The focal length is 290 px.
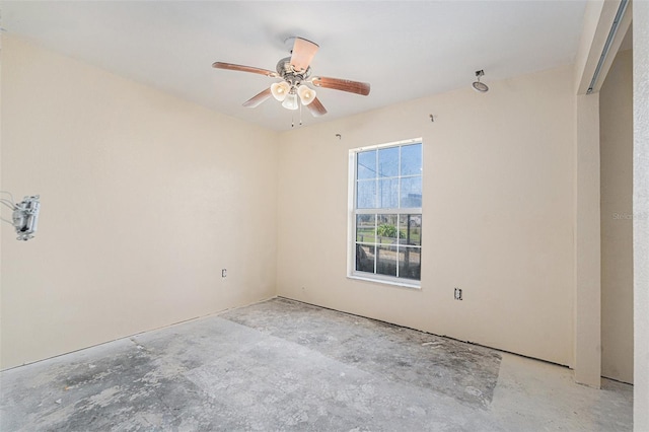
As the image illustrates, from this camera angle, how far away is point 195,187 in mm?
3688

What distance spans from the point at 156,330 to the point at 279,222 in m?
2.26

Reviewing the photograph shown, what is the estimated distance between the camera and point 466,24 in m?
2.10

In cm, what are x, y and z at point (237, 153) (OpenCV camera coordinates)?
(-127, -91, 418)

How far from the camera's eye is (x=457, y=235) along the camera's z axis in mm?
3123

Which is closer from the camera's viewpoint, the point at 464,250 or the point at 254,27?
the point at 254,27

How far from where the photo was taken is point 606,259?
7.78 feet

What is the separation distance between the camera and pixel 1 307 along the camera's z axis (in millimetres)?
2316

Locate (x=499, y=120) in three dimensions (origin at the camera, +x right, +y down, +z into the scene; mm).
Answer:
(1770, -970, 2889)

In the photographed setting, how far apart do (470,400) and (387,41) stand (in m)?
2.79

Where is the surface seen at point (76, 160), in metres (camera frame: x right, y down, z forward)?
(-2.36, -0.53, 2.71)

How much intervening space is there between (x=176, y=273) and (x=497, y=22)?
3.99 m

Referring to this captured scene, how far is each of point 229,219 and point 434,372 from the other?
3.12 meters

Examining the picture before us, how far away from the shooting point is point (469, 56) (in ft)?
8.20

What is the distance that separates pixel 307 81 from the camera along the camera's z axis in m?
2.43

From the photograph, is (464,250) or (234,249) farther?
(234,249)

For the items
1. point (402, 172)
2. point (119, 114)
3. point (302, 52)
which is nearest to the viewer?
point (302, 52)

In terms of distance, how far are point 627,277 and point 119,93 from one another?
494 centimetres

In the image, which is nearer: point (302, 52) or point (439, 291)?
point (302, 52)

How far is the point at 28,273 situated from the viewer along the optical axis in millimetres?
2451

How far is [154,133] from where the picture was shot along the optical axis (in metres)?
3.28

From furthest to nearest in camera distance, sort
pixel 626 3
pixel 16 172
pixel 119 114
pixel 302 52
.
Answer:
pixel 119 114, pixel 16 172, pixel 302 52, pixel 626 3

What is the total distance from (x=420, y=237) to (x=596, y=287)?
1.60m
